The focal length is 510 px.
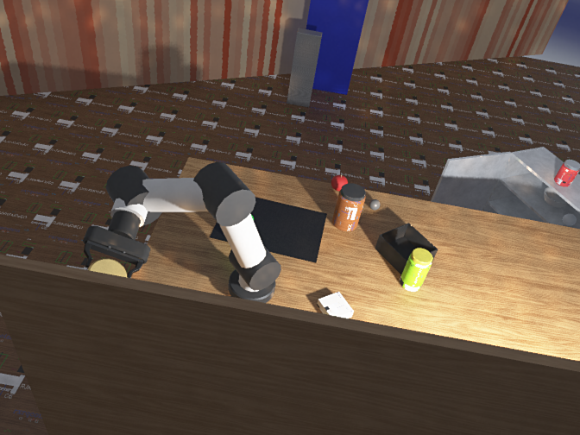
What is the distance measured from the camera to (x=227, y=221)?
1.170 metres

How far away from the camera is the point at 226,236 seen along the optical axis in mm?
1281

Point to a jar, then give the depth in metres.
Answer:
(416, 269), 1.531 metres

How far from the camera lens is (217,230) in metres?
1.685

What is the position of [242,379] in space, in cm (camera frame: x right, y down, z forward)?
(-8.1, 27.9, 88.1)

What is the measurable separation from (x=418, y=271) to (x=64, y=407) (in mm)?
1003

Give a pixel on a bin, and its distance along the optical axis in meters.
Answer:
(403, 244), 1.751 meters

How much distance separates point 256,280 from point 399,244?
1.924ft

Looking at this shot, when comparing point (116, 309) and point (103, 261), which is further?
point (103, 261)

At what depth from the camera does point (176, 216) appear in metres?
1.709

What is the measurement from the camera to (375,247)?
1.715 meters

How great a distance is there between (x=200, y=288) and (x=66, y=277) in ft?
2.465

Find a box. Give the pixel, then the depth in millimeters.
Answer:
(335, 305), 1480 millimeters

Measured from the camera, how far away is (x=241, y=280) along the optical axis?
146.1 centimetres

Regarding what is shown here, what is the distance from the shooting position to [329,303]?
1.484 meters

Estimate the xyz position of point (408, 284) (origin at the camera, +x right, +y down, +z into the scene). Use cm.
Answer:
(36.7, 20.7, 157.8)

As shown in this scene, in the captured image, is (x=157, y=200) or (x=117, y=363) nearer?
(x=117, y=363)

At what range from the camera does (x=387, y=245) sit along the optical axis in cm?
166.0

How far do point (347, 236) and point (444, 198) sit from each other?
3.311ft

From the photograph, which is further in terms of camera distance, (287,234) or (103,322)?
(287,234)
